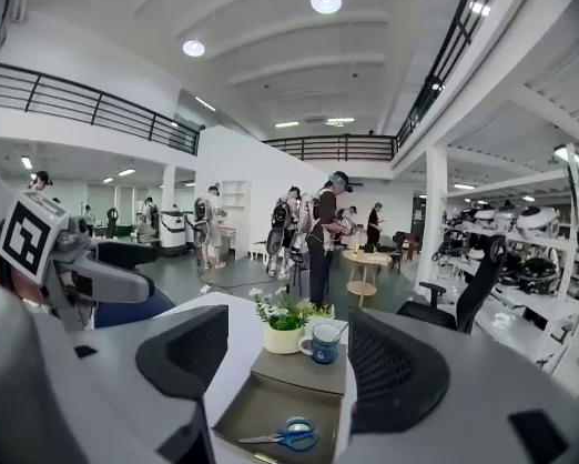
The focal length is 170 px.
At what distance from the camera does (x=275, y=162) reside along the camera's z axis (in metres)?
3.598

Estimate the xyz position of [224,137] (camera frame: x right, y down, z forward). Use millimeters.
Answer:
(-1733, -2528, 3925)

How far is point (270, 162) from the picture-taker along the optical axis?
3639mm

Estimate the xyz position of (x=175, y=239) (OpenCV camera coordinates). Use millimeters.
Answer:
(-2642, 185, 3458)

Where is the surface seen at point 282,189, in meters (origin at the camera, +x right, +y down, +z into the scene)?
(-0.160, -0.951, 3.647)

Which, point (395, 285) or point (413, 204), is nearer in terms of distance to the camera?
point (395, 285)

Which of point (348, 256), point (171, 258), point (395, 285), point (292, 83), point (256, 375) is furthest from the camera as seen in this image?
point (292, 83)

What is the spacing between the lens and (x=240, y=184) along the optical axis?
3.844 m

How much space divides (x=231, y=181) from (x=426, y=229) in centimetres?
412.4

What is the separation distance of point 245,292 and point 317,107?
7538mm

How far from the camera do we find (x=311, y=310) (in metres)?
0.437

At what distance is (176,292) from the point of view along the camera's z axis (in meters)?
2.051

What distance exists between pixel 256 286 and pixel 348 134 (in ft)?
15.948

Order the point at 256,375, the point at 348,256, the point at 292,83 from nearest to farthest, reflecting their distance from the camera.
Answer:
1. the point at 256,375
2. the point at 348,256
3. the point at 292,83

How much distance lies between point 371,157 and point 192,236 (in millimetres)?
5525

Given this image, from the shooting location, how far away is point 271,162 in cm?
363.0

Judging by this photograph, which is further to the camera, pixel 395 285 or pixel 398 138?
pixel 398 138

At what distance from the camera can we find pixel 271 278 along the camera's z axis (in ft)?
9.506

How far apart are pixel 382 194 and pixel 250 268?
4.754 meters

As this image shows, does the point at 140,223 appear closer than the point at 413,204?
Yes

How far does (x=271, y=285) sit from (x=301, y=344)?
2.279m

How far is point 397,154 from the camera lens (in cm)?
339.9

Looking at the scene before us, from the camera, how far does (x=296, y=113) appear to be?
21.842ft
